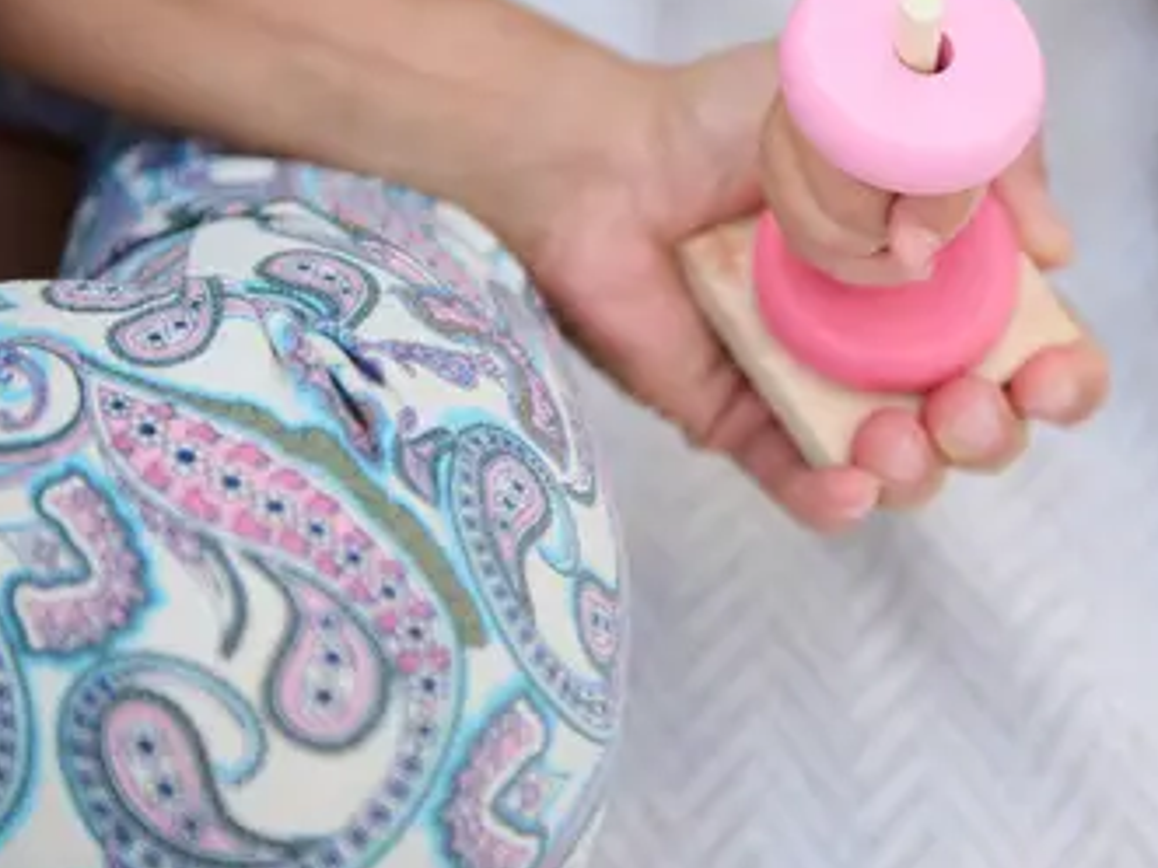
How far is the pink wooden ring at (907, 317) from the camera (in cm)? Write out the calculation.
Edge pixels: (755, 294), (1018, 294)
True size ≈ 6.6 cm
Size in pixels = 1018 - 755 = 263 px
Focal length ≈ 2070 px
Distance from the camera = focal length * true size / size in pixels = 2070 * 6.6 / 263 = 51.9 cm
